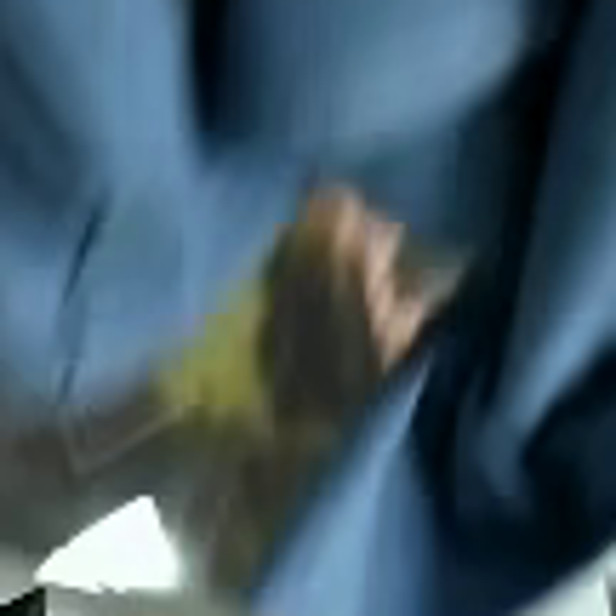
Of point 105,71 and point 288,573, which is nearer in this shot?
point 105,71

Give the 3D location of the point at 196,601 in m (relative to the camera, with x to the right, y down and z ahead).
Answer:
(-0.021, 0.055, 0.255)

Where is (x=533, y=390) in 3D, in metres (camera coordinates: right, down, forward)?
(0.047, 0.017, 0.287)

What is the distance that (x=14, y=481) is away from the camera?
0.217m

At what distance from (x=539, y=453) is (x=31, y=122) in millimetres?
151

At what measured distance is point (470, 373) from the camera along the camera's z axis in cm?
29.0

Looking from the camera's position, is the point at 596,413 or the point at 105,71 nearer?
the point at 105,71

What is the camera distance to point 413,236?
0.881ft

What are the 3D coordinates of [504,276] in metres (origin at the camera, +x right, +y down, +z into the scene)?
(0.040, -0.006, 0.283)

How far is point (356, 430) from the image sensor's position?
0.272 metres

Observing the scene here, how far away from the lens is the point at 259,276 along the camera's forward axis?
0.801 feet

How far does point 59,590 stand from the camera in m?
0.231

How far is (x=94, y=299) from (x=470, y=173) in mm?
87

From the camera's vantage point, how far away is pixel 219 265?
236mm

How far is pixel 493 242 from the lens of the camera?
279 millimetres

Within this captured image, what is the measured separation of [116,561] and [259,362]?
0.044 meters

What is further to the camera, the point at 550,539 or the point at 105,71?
the point at 550,539

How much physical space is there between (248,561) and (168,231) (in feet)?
0.246

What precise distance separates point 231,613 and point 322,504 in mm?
28

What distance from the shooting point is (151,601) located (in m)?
0.247
